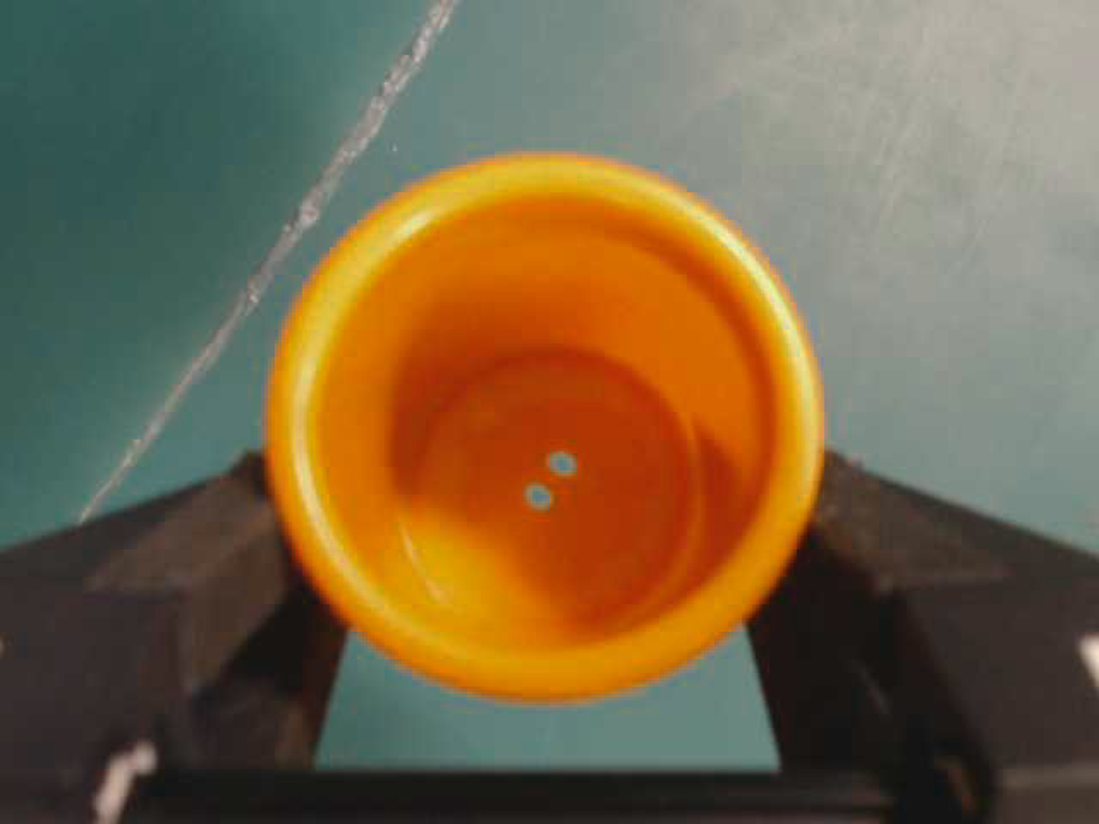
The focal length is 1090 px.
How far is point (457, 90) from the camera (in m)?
0.293
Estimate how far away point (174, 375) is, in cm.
27.9
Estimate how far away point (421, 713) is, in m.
0.271
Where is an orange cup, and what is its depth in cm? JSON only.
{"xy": [545, 423], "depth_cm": 15.9}
